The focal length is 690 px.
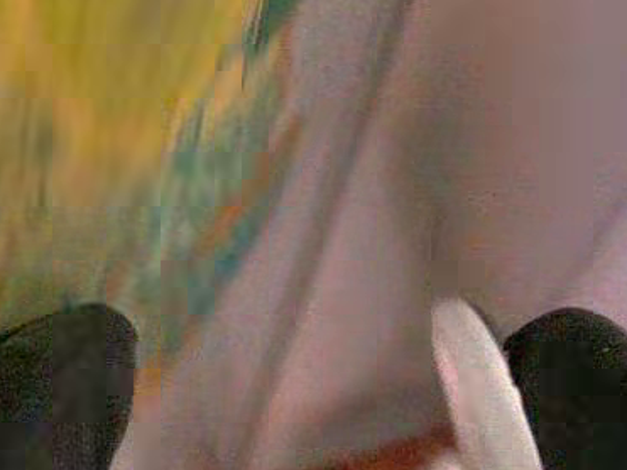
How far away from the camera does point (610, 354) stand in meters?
0.084

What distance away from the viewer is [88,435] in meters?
0.078

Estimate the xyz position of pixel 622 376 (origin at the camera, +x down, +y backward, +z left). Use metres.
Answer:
(0.016, -0.080, -0.035)

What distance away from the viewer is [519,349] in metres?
0.103

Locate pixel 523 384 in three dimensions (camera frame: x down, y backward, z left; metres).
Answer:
(0.022, -0.102, -0.031)

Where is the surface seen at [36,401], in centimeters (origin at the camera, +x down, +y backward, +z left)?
(1.7, -6.8, 2.8)

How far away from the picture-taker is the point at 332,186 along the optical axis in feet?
1.513

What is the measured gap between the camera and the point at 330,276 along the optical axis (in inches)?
20.68

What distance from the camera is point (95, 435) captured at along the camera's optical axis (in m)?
0.079

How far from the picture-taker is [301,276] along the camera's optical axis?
0.508 m

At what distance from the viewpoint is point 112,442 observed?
0.087 meters

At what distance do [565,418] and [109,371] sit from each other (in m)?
0.059

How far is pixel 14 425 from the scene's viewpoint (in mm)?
64
